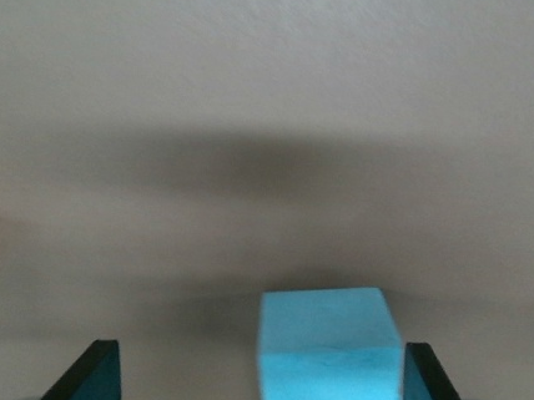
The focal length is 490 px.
<question>Is the block at [328, 343] located on the left relative to the gripper in this image?</question>
<answer>No</answer>
<question>How far ahead of the fingertips, along the gripper's axis, is the block at [328, 343], in millimetres?</question>
<answer>45 mm</answer>
